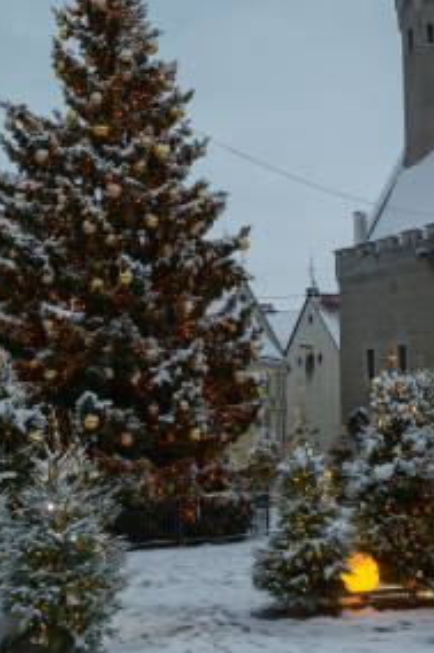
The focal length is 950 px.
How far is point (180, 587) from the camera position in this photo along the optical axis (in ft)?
43.5

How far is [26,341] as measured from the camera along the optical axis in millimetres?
18184

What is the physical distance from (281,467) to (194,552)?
6749 millimetres

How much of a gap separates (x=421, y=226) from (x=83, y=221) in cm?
2490

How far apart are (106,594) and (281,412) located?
142ft

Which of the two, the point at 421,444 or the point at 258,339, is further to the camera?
the point at 258,339

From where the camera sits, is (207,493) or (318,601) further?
(207,493)

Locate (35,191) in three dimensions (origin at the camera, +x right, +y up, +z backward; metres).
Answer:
(-3.48, 2.61, -18.55)

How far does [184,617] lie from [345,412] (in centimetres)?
3197

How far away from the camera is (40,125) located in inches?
748

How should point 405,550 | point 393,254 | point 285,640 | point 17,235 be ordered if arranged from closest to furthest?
point 285,640 < point 405,550 < point 17,235 < point 393,254

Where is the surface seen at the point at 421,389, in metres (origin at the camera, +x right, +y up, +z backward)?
(2.62, -0.81, -12.11)

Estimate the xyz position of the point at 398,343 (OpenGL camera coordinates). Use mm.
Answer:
(7634, -719, -39642)

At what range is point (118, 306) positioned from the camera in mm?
17981

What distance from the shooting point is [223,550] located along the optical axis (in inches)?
695

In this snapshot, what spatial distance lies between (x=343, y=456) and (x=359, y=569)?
1649 centimetres

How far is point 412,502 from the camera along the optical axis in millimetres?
11396

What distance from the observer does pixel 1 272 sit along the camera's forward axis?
59.2 feet

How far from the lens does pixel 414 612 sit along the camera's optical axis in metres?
10.8

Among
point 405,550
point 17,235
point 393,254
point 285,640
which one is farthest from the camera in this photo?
point 393,254

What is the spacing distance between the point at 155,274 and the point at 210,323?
1.42 meters

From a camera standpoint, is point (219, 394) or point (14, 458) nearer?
point (14, 458)

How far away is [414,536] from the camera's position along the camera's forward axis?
446 inches
